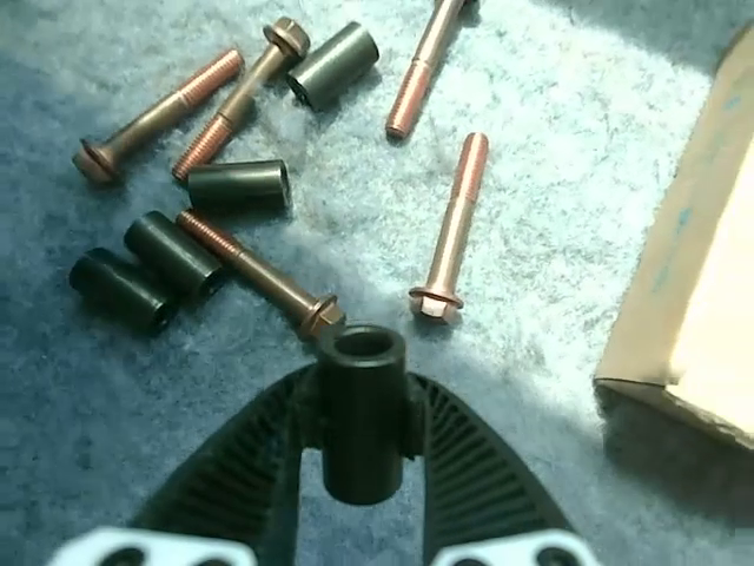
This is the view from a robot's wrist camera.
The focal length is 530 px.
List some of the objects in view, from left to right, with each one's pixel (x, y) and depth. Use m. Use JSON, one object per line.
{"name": "copper flange bolt", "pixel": [101, 163], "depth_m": 0.192}
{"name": "copper flange bolt", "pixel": [288, 44], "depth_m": 0.199}
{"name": "copper flange bolt", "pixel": [311, 315], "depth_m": 0.185}
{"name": "copper flange bolt", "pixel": [403, 116], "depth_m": 0.203}
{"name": "copper flange bolt", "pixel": [437, 301], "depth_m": 0.186}
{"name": "cardboard box", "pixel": [680, 343], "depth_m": 0.146}

